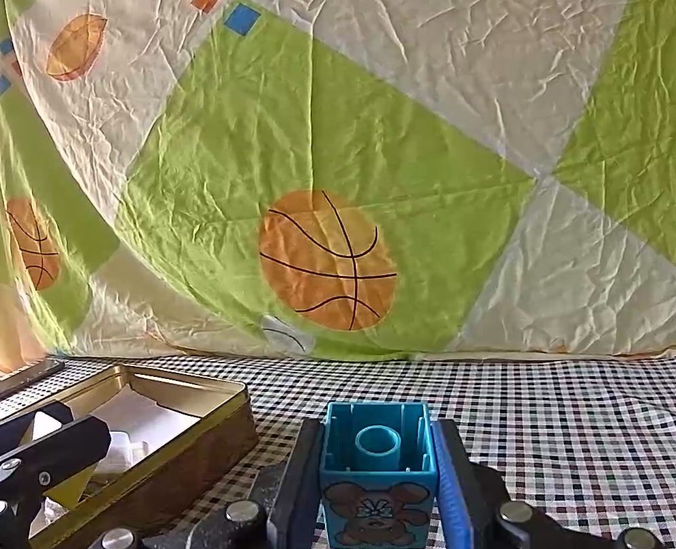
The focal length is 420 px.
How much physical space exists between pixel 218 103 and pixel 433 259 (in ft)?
1.020

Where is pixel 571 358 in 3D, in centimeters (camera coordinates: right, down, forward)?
(26.6, 9.1, 41.8)

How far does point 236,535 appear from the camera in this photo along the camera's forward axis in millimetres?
67

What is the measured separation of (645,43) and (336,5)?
1.185 feet

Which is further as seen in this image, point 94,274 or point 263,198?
point 94,274

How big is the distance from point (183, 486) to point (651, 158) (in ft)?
1.779

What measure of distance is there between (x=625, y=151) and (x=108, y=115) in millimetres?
649

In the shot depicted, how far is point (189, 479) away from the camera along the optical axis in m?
0.256

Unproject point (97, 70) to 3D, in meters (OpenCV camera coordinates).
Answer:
(-0.356, -0.308, 0.493)

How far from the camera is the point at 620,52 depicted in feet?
1.138

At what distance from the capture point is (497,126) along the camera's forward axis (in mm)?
398

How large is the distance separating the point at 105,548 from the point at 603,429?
35.9 cm

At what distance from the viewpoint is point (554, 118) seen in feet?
1.251

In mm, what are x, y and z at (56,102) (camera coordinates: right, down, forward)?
(-449, -284, 516)

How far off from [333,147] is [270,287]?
173 millimetres

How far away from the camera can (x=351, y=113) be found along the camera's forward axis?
43.1cm

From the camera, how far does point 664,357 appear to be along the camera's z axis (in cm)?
37.8

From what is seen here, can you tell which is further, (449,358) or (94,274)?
(94,274)

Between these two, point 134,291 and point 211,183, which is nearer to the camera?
point 211,183

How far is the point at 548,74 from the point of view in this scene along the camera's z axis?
0.375 meters

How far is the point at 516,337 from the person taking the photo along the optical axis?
434 mm
